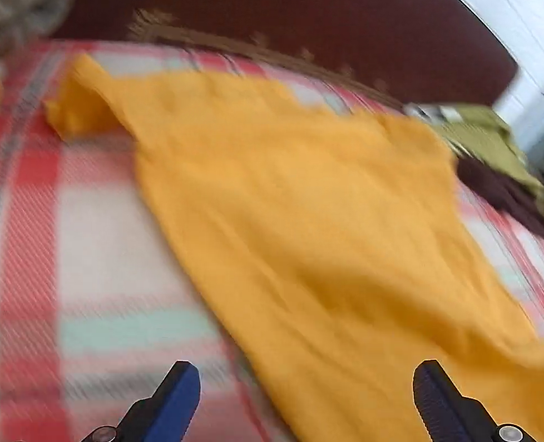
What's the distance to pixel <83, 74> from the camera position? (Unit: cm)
15 cm
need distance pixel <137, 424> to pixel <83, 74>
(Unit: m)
0.16 m
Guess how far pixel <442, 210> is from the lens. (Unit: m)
0.31 m
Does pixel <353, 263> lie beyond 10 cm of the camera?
Yes
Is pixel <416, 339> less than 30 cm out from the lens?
Yes
